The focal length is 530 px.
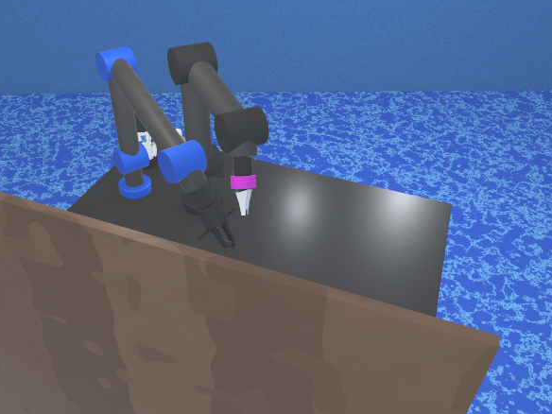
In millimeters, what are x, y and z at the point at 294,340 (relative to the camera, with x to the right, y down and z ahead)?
(28, 206, 823)

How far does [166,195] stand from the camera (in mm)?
1774

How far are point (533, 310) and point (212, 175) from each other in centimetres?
185.7

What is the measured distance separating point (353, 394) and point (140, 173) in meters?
1.120

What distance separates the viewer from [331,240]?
5.374ft

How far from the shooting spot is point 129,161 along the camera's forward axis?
1.661 meters

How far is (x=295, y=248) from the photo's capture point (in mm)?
1602

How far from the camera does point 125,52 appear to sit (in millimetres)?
1496

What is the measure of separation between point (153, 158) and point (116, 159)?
203mm

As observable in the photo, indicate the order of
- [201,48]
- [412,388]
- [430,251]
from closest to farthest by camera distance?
[412,388]
[201,48]
[430,251]

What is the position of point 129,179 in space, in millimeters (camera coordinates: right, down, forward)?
(-480, -92, 1720)

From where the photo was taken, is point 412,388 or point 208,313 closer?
point 412,388

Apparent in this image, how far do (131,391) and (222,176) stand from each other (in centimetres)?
91.9

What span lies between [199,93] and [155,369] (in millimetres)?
735

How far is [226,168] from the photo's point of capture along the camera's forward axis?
1.914m

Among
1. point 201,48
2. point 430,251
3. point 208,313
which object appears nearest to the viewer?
point 208,313

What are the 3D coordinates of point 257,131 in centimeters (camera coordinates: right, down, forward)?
(-4.8, -19.2, 135.5)

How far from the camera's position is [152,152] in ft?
6.093

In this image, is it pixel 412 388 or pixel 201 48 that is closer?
pixel 412 388

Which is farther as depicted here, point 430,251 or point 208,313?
point 430,251

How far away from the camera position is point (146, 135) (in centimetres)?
180.0

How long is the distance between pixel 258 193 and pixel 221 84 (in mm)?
499

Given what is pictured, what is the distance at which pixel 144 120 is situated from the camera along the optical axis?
134.3 cm
